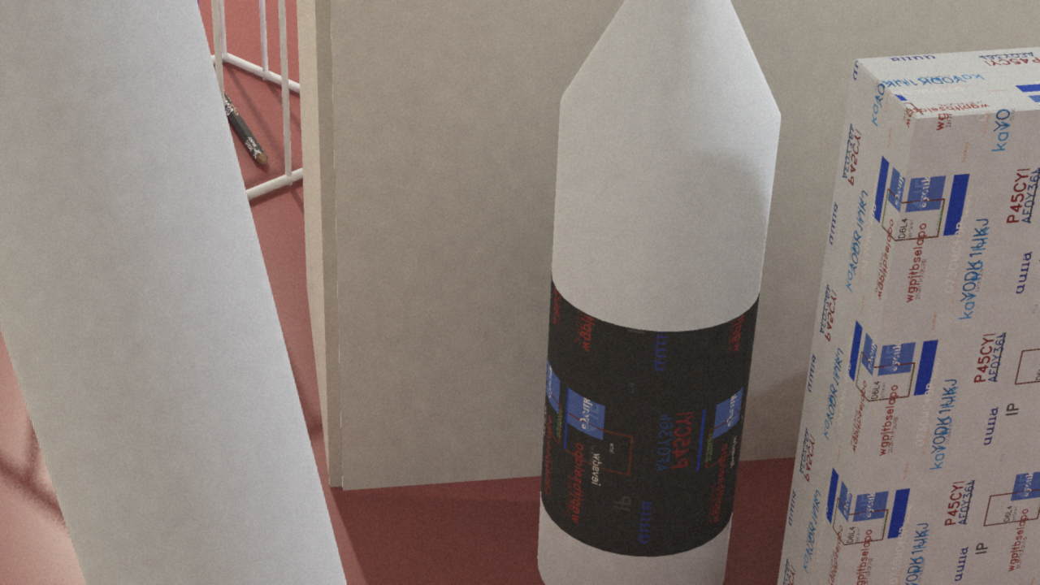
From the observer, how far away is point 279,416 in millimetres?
402

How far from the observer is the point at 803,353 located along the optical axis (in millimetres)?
825

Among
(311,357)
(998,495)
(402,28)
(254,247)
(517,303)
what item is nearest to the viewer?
(254,247)

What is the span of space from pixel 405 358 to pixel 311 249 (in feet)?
0.409

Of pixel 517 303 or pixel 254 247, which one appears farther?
pixel 517 303

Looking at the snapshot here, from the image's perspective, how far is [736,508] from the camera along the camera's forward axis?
0.818m

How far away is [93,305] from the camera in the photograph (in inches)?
14.41

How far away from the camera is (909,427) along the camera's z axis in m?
0.622

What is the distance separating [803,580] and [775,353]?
0.527 ft

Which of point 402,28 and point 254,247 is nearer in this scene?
point 254,247

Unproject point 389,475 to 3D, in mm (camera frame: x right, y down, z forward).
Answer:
(-65, 91, 820)

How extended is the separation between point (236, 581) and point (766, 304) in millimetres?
452

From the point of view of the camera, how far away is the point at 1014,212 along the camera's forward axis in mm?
583

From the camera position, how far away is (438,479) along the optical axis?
826 millimetres

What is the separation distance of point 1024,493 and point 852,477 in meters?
0.077

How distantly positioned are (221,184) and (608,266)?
0.972 ft

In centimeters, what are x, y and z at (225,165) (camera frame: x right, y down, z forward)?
(-6.7, -2.9, 38.0)

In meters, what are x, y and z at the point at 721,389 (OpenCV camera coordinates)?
(0.083, 0.040, 0.688)

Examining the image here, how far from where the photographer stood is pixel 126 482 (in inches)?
15.19

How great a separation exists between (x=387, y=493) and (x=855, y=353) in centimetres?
28.7

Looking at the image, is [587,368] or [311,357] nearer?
[587,368]

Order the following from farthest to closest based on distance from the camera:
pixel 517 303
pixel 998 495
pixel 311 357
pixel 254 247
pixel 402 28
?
pixel 311 357 → pixel 517 303 → pixel 402 28 → pixel 998 495 → pixel 254 247

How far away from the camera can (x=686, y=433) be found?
27.18 inches
